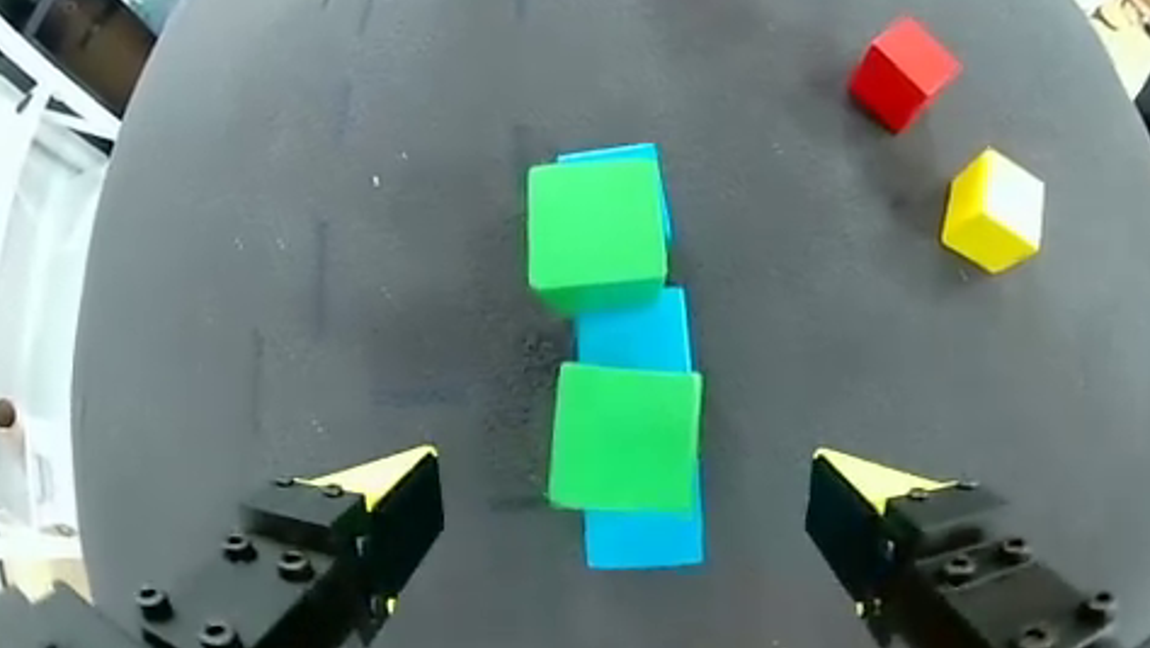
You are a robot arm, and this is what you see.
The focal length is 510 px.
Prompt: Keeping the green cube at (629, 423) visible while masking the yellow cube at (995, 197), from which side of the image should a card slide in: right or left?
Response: Right.

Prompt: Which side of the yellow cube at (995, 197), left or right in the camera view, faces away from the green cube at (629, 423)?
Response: Right.

